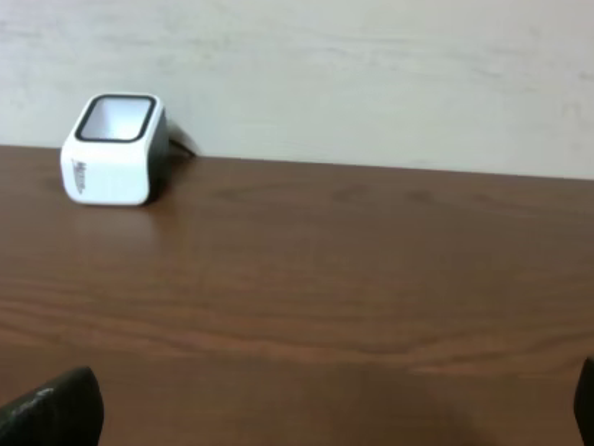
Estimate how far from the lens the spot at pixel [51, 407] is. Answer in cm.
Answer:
about 8.1 cm
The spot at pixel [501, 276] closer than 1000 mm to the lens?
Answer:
yes
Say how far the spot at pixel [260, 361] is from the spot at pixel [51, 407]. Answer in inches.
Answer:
about 9.8 in
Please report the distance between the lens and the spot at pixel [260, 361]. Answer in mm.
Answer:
about 320 mm
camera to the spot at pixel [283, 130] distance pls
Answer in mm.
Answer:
about 607 mm
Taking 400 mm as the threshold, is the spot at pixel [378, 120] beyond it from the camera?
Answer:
yes
